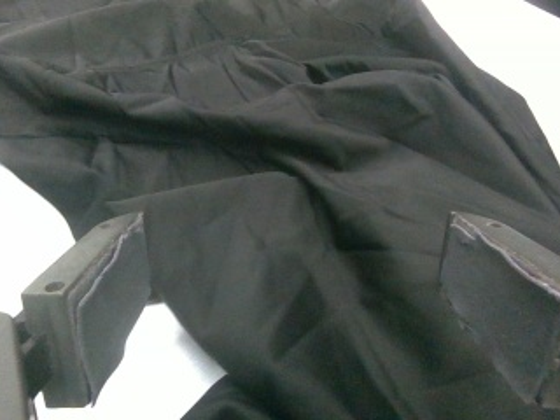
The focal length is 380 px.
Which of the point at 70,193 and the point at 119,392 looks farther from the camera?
the point at 70,193

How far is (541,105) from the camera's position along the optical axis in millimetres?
296

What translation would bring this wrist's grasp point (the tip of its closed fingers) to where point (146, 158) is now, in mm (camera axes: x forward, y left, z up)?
(46, 61, 29)

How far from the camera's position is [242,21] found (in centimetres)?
25.4

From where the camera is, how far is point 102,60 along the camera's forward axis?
0.675 feet

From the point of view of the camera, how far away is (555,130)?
277 millimetres

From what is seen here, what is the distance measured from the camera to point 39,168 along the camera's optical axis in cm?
14.1

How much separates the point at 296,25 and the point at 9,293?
24.0cm

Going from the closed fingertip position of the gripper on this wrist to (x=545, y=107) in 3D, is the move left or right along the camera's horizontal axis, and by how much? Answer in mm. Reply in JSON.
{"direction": "right", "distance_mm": 194}

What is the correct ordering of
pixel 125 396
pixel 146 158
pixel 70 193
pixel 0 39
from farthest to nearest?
pixel 0 39, pixel 146 158, pixel 70 193, pixel 125 396

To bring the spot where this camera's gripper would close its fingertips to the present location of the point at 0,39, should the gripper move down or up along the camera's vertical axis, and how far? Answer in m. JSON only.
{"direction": "up", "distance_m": 0.099}

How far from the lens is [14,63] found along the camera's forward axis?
155 millimetres

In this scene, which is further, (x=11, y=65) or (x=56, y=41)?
(x=56, y=41)

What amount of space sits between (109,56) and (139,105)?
0.075 metres

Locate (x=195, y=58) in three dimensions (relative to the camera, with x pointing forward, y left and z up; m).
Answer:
(0.229, 0.052, 0.093)

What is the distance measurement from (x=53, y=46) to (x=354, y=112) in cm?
16.9

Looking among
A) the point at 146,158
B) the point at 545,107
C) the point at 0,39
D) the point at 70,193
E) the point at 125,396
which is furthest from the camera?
the point at 545,107

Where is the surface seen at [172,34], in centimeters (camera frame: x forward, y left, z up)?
(23.3, 6.8, 11.0)

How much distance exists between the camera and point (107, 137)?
159 mm

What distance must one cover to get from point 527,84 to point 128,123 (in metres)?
0.310

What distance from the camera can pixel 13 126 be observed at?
0.152 metres

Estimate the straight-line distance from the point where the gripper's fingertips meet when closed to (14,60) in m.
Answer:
0.145

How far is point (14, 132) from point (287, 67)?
0.149 meters

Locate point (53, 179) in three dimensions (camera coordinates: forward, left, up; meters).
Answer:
(0.139, 0.087, 0.012)

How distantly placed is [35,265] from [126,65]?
0.422ft

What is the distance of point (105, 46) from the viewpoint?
213 mm

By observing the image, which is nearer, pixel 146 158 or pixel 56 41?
pixel 146 158
